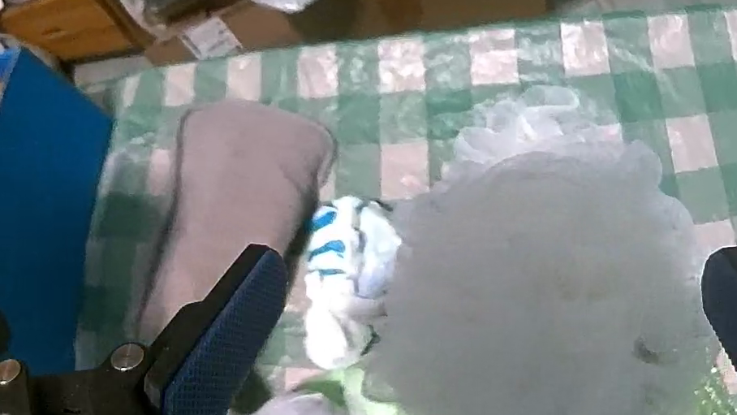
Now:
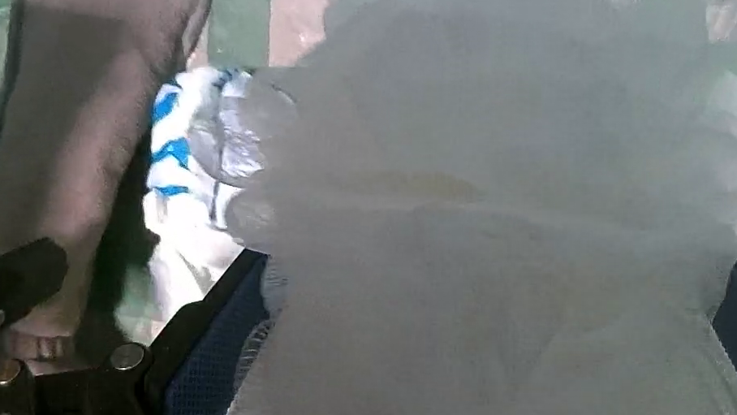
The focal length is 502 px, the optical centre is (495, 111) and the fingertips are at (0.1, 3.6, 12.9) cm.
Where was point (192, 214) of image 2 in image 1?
[342, 287]
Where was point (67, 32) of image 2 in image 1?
[227, 161]
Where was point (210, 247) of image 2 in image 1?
[352, 307]
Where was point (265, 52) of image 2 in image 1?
[379, 187]
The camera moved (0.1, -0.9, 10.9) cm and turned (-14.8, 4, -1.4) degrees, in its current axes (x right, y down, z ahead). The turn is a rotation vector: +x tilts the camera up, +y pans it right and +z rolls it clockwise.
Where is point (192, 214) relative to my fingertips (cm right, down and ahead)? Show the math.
In image 1: (342, 287)
Lens distortion: too large to triangulate
Depth ≈ 13.6 cm
Right of the camera ≈ -9.6 cm
Down from the camera ≈ 3.3 cm
From the fingertips = (right, down, depth) - fingertips = (-9.6, 3.3, 13.6) - (0.1, 3.6, 12.9) = (-9.7, -0.3, 0.7) cm
Would the fingertips close on that exact spot? no
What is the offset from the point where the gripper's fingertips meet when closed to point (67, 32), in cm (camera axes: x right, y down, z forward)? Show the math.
In image 1: (227, 161)
Lens distortion: too large to triangulate
Depth ≈ 15.3 cm
Right of the camera ≈ -18.2 cm
Down from the camera ≈ -3.3 cm
From the fingertips = (right, down, depth) - fingertips = (-18.2, -3.3, 15.3) - (0.1, 3.6, 12.9) = (-18.3, -6.9, 2.4) cm
Would the fingertips close on that exact spot? no
